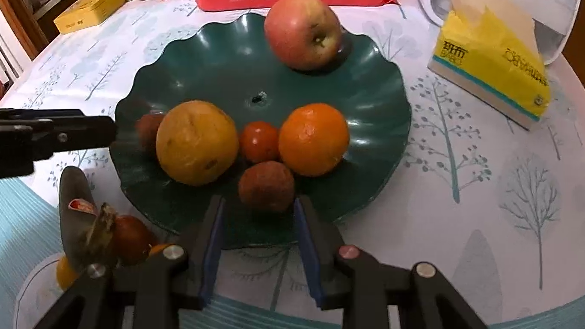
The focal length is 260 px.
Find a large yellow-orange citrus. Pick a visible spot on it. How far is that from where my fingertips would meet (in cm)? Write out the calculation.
Where the fingertips would meet: pixel (262, 206), depth ≈ 12.9 cm
Large yellow-orange citrus: pixel (197, 142), depth ≈ 14.5 cm
Forward = object depth − fingertip depth = 14.5 − 12.9 = 1.6 cm
Right of the fingertips ≈ -3.6 cm
Down from the fingertips ≈ -3.2 cm
Distance = √(forward² + right² + down²) = √(1.6² + (-3.6)² + (-3.2)²) = 5.1 cm
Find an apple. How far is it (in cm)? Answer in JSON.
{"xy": [302, 28], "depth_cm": 19.3}
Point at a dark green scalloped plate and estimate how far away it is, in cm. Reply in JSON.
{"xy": [226, 66], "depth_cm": 25.8}
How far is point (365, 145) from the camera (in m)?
0.173
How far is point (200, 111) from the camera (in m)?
0.154
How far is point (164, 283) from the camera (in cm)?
6.3
